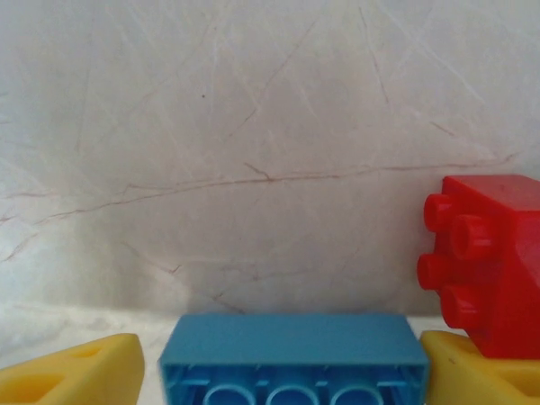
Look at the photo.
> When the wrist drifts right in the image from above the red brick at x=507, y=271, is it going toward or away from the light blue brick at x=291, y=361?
Away from.
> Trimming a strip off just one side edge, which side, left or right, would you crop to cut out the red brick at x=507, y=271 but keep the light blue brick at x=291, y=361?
Right.
